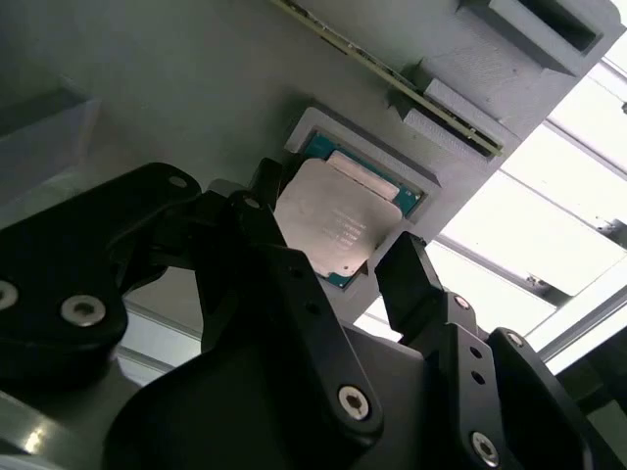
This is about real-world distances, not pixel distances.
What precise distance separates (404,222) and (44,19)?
0.15 metres

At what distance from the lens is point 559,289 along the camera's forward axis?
0.603 ft

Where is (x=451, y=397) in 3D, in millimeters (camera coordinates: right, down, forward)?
(28, 33, 76)

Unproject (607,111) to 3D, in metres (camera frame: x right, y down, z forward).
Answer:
(0.110, -0.045, 0.143)

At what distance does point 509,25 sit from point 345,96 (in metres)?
0.05

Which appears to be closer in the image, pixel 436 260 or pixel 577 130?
pixel 577 130

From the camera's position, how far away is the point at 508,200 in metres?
0.16

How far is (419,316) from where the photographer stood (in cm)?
12.3

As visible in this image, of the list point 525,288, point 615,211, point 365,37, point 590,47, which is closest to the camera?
point 590,47

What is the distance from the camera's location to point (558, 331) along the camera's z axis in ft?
0.65

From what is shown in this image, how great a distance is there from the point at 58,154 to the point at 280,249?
0.10 metres

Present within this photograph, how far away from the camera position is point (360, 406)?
0.210 ft

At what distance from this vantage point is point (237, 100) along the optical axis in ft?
0.46

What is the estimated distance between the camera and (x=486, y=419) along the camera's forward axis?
0.244 feet

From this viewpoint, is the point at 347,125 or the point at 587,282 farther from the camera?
the point at 587,282

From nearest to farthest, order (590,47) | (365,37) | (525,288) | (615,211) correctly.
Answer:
(590,47)
(365,37)
(615,211)
(525,288)

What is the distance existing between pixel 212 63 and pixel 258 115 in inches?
0.92

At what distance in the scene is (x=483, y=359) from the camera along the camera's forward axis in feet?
0.31

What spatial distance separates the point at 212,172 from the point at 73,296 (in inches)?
3.91

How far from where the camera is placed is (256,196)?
121mm

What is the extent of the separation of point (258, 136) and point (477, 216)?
9.8cm

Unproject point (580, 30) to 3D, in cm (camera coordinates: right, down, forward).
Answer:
(7.3, -5.5, 10.4)

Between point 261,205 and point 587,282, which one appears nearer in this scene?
point 261,205
